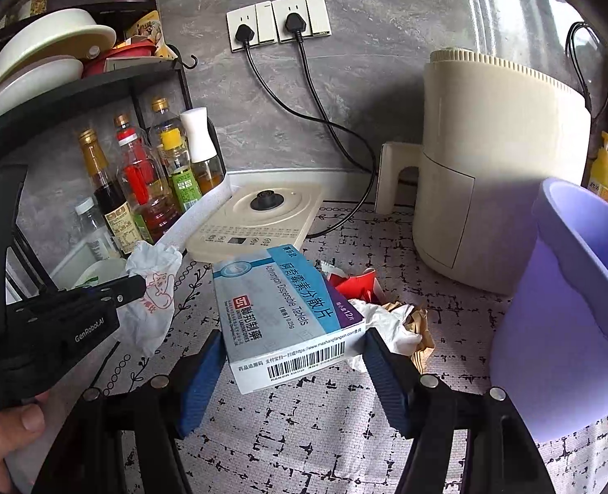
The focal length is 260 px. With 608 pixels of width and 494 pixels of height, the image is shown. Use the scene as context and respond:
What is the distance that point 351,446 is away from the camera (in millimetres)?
148

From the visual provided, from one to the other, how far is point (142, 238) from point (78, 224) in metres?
0.161

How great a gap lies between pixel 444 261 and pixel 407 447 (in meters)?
0.201

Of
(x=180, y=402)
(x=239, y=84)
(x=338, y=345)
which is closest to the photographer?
(x=180, y=402)

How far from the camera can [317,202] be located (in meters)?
0.408

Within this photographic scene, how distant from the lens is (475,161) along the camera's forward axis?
0.606ft

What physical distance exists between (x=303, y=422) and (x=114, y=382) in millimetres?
219

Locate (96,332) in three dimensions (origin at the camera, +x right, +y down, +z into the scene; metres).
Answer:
(-0.103, 0.041, 0.090)

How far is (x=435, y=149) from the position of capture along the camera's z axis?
0.729 ft

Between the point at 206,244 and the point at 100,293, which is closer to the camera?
the point at 100,293

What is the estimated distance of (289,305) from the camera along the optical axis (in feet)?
0.401

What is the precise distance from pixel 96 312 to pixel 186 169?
1.219 feet

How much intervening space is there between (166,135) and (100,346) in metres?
0.344

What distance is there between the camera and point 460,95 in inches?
6.40

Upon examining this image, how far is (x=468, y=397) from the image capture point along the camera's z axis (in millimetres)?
63

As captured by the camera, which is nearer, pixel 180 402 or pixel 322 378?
pixel 180 402

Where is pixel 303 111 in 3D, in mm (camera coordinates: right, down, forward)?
(2, -240, 406)

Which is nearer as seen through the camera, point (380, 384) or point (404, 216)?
point (380, 384)

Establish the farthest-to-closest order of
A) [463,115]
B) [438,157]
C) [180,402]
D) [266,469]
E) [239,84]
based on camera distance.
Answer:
1. [239,84]
2. [438,157]
3. [463,115]
4. [266,469]
5. [180,402]

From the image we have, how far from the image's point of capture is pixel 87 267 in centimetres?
36.5

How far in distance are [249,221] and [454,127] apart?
0.304 metres

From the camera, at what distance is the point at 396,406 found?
0.068 metres

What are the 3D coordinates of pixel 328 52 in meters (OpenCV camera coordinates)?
(0.044, -0.321, 0.327)
